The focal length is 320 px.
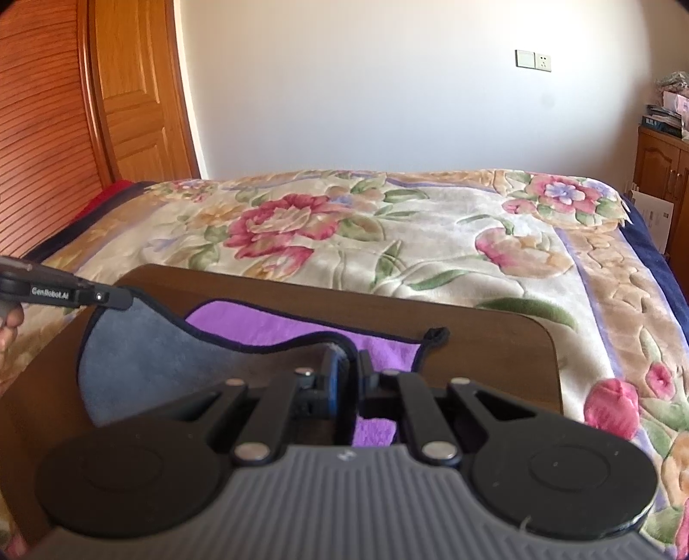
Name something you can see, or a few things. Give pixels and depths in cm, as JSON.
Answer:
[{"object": "wooden door", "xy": [134, 86], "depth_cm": 111.6}, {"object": "towel", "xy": [276, 323], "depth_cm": 32.4}]

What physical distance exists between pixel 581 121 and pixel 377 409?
1519mm

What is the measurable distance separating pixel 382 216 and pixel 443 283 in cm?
24.1

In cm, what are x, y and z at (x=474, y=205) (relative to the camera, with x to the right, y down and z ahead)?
(23.9, -14.9, 56.1)

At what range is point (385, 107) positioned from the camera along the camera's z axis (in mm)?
1264

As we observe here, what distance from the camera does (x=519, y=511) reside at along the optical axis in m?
0.036

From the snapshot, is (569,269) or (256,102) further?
(256,102)

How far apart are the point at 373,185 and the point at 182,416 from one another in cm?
68.4

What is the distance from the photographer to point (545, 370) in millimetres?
238

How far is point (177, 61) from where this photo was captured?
1.304 meters

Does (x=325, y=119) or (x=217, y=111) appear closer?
(x=325, y=119)

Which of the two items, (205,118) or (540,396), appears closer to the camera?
(540,396)

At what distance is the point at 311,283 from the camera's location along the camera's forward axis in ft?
1.352

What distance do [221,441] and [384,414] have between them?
0.049 meters

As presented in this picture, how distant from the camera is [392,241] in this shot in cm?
49.2

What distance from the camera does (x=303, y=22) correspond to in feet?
3.666

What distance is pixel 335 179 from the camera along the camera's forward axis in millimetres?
750

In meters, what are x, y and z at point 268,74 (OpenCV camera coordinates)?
(-0.404, -1.051, 1.318)
